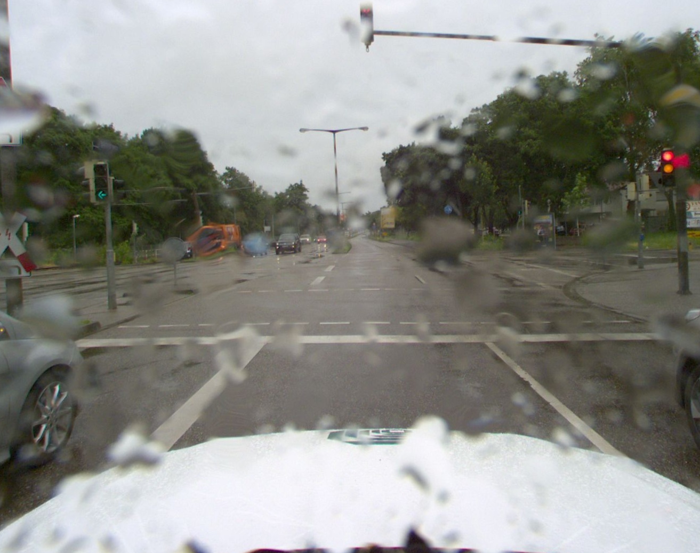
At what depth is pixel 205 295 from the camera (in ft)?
45.0

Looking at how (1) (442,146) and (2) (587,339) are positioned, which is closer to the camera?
(2) (587,339)

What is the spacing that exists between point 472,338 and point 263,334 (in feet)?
10.4

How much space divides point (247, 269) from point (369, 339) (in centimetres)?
1734

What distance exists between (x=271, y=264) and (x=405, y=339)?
20.1 metres

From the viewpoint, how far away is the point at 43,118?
28.4 feet

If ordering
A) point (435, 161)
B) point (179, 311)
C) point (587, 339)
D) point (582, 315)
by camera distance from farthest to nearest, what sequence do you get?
point (435, 161)
point (179, 311)
point (582, 315)
point (587, 339)

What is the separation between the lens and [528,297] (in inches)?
478

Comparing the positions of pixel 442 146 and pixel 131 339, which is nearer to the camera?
pixel 131 339

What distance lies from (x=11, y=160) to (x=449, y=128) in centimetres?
4279

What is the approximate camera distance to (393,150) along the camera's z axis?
66.5 meters

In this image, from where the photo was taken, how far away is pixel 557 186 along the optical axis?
43361 mm

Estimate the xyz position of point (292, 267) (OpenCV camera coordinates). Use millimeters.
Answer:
(-2623, -453, 23809)

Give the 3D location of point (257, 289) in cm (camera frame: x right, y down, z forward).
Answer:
(-260, 33, 1468)

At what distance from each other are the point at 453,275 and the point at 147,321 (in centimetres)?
1032

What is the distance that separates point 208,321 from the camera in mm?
9375

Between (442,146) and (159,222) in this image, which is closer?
(442,146)

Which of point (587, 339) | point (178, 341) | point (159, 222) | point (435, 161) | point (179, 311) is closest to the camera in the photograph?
point (587, 339)

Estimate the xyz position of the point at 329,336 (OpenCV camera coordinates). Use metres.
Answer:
(-0.29, 0.86, 7.80)

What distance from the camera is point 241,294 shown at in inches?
539

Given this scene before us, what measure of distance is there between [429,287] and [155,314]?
7094mm

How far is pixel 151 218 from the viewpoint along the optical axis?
73.2 meters

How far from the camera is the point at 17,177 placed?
5443cm
